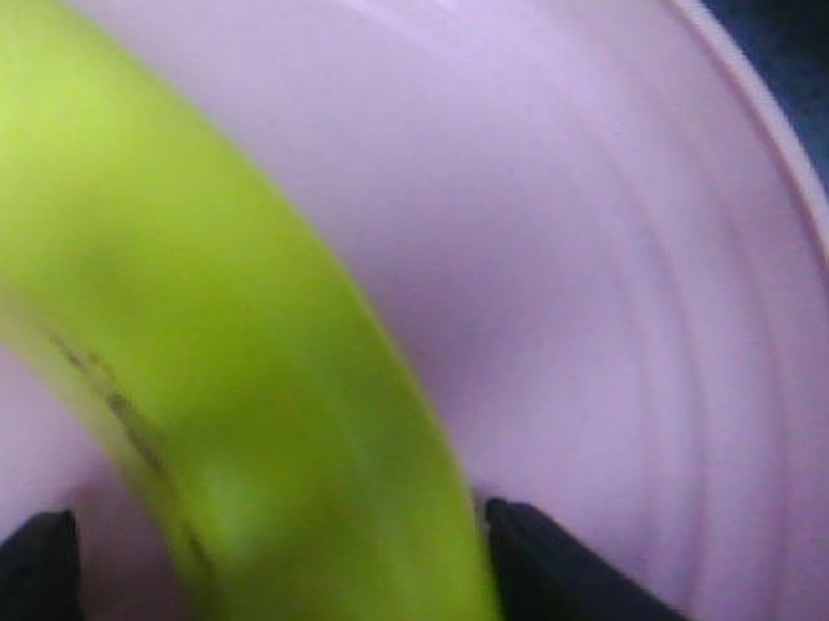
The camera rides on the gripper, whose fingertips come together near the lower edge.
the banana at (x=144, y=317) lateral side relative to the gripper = left
